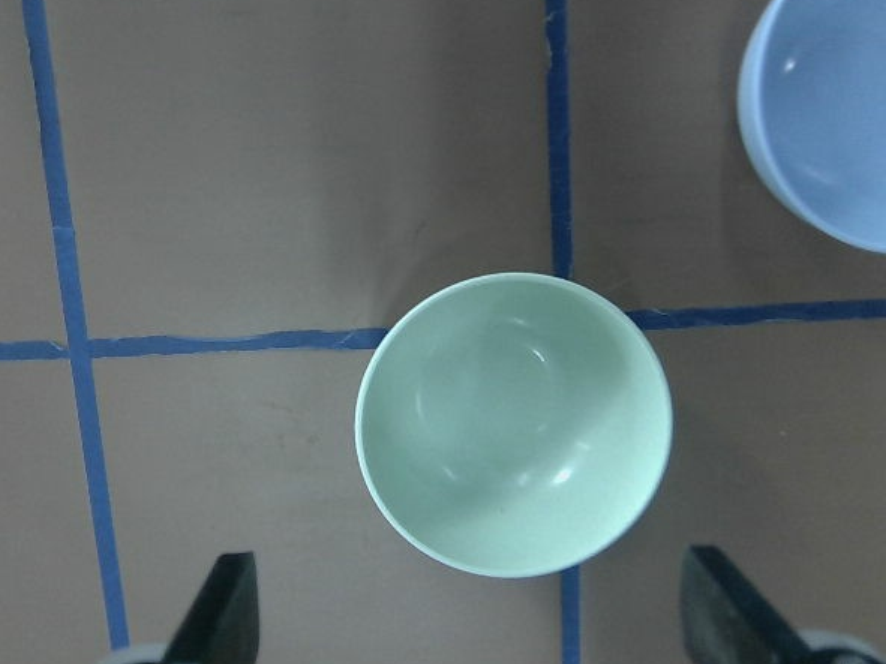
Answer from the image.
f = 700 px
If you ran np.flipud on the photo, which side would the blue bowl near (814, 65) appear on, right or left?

Right.

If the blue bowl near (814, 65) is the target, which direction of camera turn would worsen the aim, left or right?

Left.

